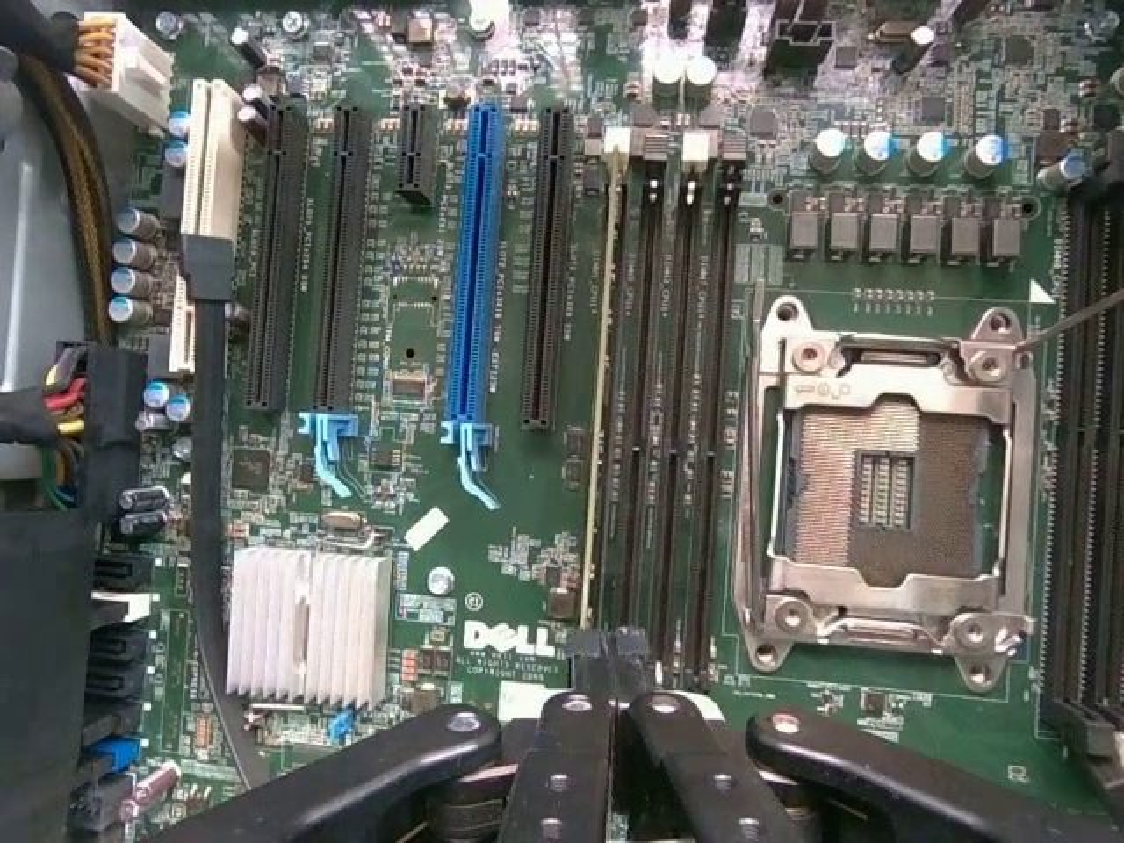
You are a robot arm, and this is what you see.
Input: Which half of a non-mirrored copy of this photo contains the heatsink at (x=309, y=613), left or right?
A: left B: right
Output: A
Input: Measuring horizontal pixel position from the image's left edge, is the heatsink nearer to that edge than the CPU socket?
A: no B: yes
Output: B
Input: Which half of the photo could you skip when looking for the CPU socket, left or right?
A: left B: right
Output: A
